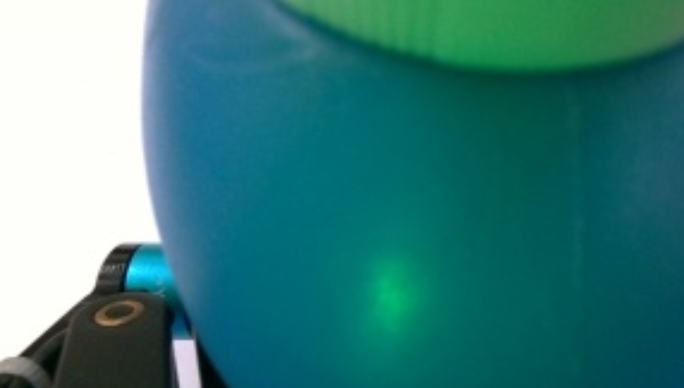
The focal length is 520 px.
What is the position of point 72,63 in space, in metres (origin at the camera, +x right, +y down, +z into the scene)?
(-0.127, -0.062, 0.251)

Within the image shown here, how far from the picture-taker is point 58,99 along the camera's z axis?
24.3cm

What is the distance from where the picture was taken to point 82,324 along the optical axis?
7.8cm

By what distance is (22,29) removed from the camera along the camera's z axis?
0.262 metres

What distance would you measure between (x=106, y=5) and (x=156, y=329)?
236mm

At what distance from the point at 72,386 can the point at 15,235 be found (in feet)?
0.593

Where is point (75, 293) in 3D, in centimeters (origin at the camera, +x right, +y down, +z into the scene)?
(-10.3, 3.9, 20.3)

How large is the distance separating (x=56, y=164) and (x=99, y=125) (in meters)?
0.024

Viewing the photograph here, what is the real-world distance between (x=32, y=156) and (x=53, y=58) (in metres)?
0.053

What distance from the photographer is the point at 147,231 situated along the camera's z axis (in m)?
0.212

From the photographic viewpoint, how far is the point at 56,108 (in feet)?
0.790

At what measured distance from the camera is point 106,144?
0.231 m

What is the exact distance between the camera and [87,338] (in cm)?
7.5

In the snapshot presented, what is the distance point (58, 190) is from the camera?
22.3 centimetres
